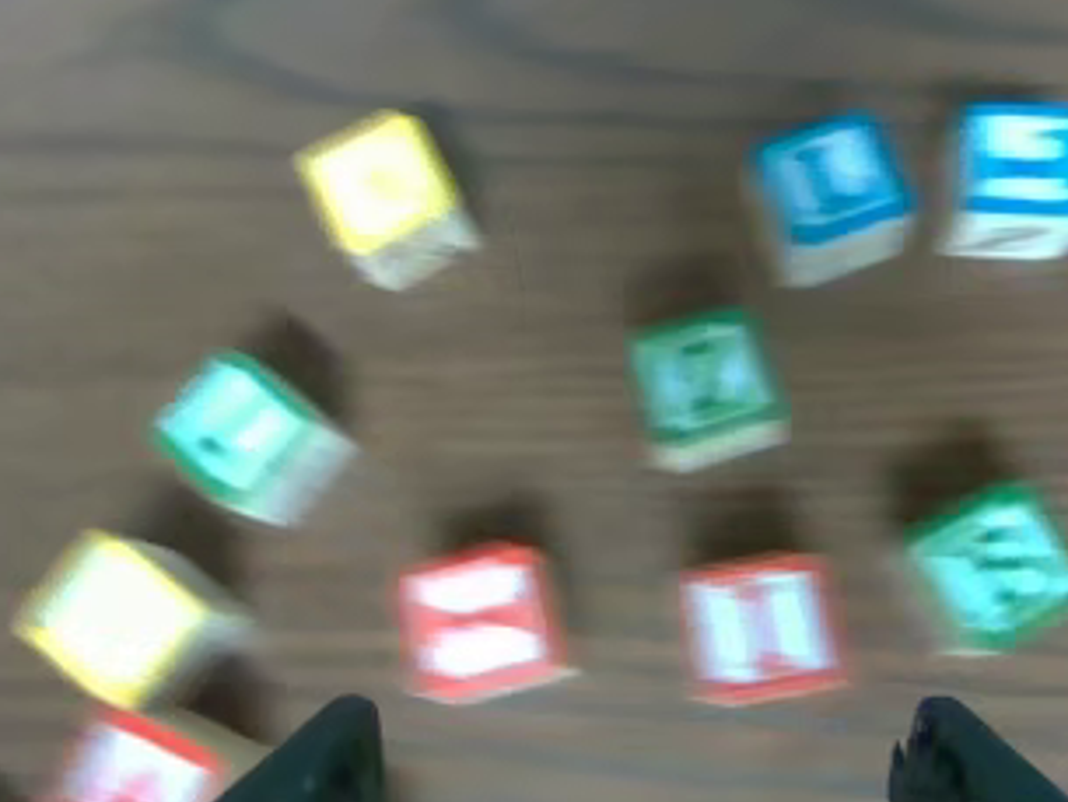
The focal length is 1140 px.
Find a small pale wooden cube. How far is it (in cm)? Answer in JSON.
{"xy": [127, 618], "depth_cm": 26.8}
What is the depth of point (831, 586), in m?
0.287
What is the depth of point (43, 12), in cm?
35.1
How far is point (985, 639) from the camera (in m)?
0.253
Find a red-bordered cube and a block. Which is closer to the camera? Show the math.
Red-bordered cube: at (477, 618), depth ≈ 26.2 cm
Block: at (379, 180), depth ≈ 29.2 cm
Comparison: 26.2 < 29.2
Closer: red-bordered cube
